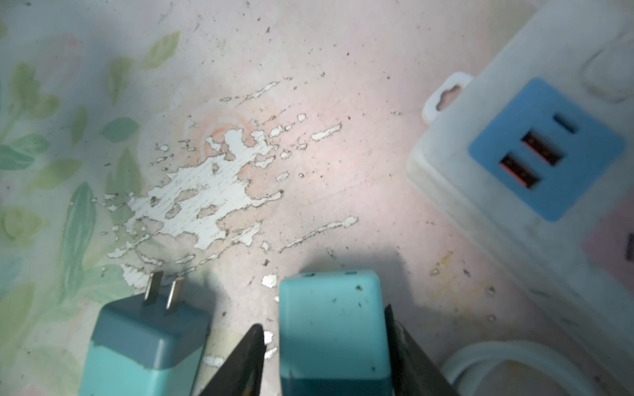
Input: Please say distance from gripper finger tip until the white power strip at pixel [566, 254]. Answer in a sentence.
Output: From the fingertips, the distance to the white power strip at pixel [566, 254] comes to 8.8 cm.
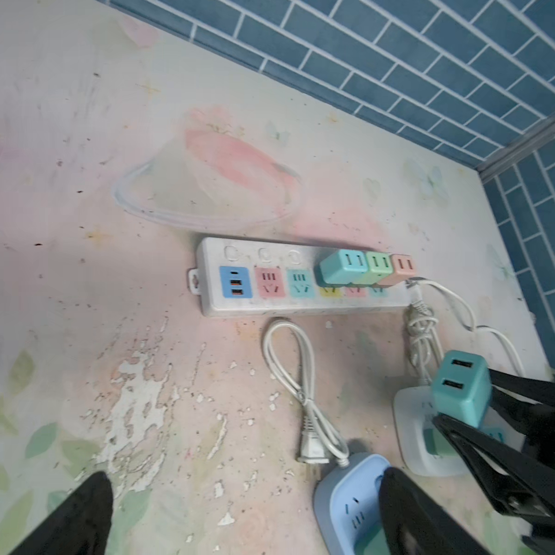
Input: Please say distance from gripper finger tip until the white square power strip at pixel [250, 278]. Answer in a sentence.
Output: From the fingertips, the distance to the white square power strip at pixel [250, 278] comes to 25.5 cm.
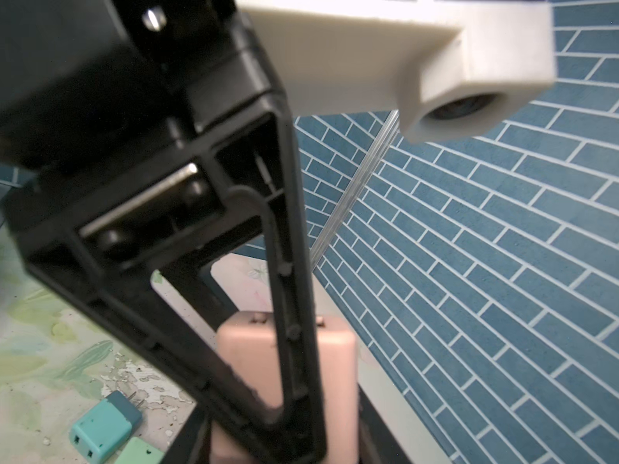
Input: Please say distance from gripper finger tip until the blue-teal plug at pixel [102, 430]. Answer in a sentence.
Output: From the fingertips, the distance to the blue-teal plug at pixel [102, 430] comes to 25.3 cm.
